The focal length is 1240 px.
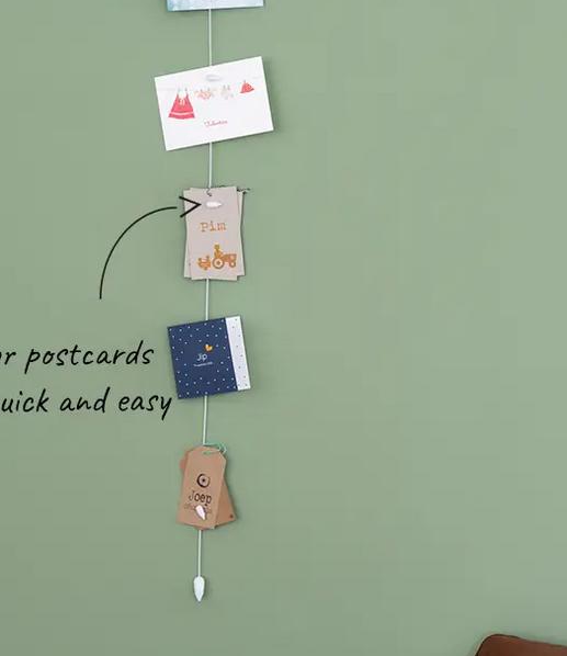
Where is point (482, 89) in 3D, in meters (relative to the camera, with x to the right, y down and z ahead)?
(0.32, -0.39, 1.97)

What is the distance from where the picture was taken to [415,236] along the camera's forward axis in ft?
6.50

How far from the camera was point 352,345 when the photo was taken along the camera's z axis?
1992mm

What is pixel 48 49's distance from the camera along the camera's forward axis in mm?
2018

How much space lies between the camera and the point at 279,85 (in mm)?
1990

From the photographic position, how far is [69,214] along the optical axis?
2.02m

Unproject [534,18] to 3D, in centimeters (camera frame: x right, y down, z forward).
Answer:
(41, -50, 195)

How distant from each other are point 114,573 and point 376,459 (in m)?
0.46

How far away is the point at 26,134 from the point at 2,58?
0.43 ft

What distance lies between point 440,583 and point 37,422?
27.4 inches

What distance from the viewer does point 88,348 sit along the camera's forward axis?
2.03 m

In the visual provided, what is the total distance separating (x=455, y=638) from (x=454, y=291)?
556 millimetres

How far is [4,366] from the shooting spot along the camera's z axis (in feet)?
6.68

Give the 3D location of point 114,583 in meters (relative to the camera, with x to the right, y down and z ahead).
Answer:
(-0.27, 0.41, 2.03)

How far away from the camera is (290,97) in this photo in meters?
1.99

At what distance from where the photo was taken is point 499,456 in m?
1.98

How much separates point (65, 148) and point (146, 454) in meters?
0.51

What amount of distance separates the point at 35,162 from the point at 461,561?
0.94 meters
